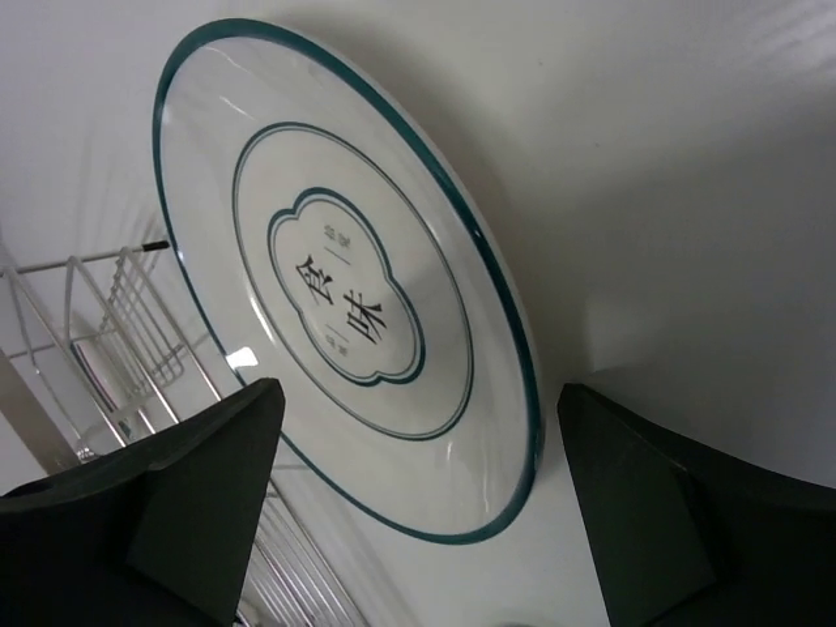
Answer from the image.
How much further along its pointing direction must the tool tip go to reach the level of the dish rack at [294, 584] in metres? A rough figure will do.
Approximately 0.05 m
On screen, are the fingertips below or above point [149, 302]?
Below
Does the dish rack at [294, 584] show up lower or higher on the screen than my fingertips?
Lower
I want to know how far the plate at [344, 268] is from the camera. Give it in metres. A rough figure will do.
Approximately 0.19 m
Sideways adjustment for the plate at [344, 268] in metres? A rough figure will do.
Left by 0.03 m
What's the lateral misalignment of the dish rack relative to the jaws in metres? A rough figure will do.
Left by 0.13 m
